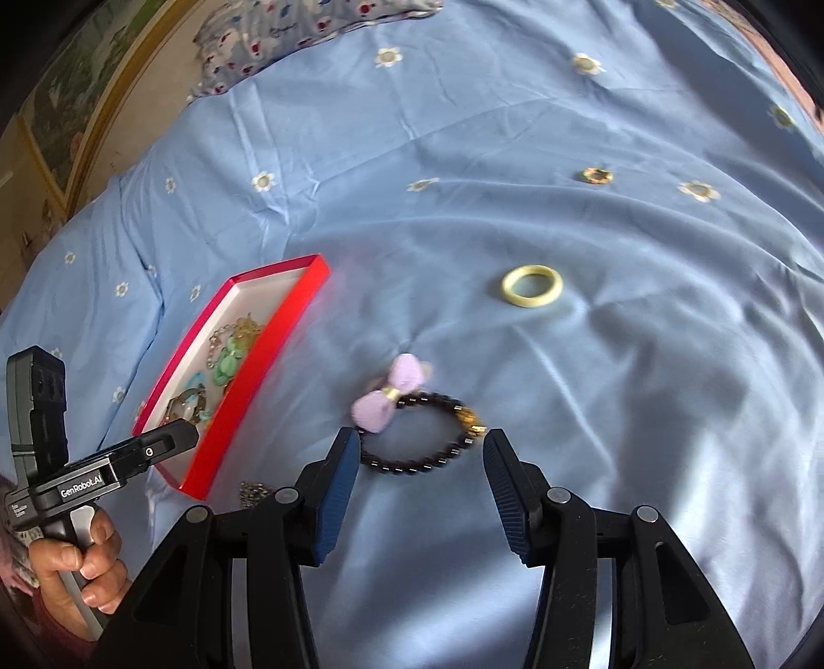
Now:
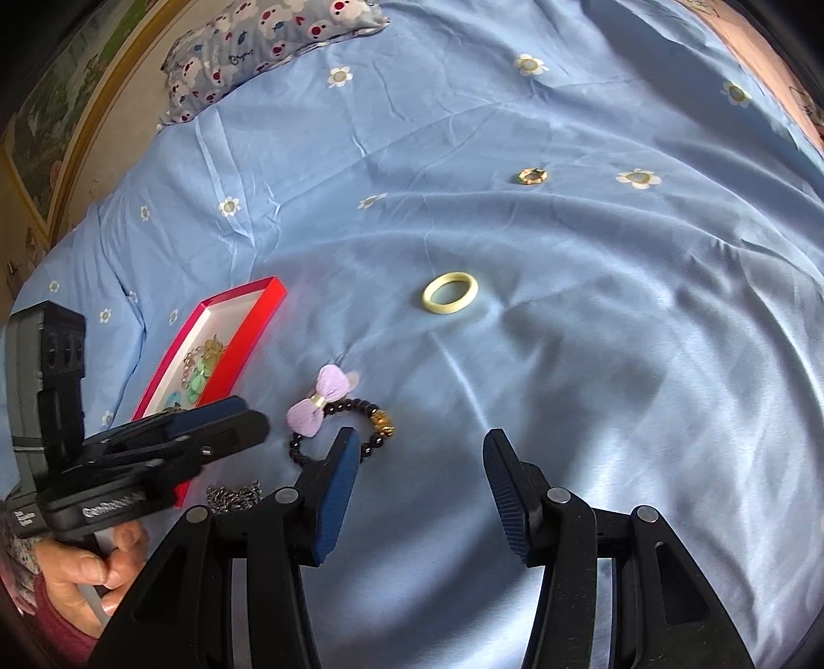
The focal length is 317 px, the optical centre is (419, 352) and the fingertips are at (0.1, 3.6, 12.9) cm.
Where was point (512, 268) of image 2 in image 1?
[595, 267]
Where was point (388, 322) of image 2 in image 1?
[461, 312]
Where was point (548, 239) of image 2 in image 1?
[628, 242]
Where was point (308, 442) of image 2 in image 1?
[373, 438]
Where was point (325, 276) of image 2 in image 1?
[377, 258]
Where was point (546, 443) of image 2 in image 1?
[647, 447]
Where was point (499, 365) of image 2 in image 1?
[594, 366]
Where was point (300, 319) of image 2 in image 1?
[350, 302]
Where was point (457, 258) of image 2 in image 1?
[536, 250]
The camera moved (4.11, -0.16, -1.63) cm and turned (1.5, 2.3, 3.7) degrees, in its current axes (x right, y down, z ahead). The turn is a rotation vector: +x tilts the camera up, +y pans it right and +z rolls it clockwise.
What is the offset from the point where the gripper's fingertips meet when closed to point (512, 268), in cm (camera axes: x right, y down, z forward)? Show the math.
Match in image 1: (595, 267)
Lens distortion: too large to triangulate
Estimated depth ≈ 19.6 cm
Right of the camera ≈ 6.1 cm
Down from the camera ≈ -5.5 cm
From the fingertips = (right, down, depth) - fingertips = (6.1, -5.5, 19.6) - (0.1, 3.6, 12.9) = (6.0, -9.1, 6.7) cm
Would the fingertips close on that exact spot? no
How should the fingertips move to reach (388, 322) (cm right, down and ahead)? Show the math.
Match in image 1: (461, 312)
Lens distortion: small
Without the rotation = (461, 312) rotated by (-1.5, -2.3, -3.7) degrees = (446, 318)
Parallax in x = 446 - 388 = 58 px
Pixels from centre = 446 - 419 = 27 px
Depth = (focal length × move right - pixels from centre × move ahead) / parallax = (317 × 4.11 - 27 × (-1.63)) / 58 = (1302.87 - (-44.01)) / 58 = 1346.88 / 58 = 23.2 cm
Right of the camera = (x - centre x) × depth / focal length = (388 - 419) × 23.2 / 317 = -2.3 cm
Down from the camera = (y - centre y) × depth / focal length = (322 - 352) × 23.2 / 317 = -2.2 cm
From the fingertips = (right, down, depth) - fingertips = (-2.3, -2.2, 23.2) - (0.1, 3.6, 12.9) = (-2.4, -5.8, 10.3) cm
Would the fingertips close on that exact spot? no
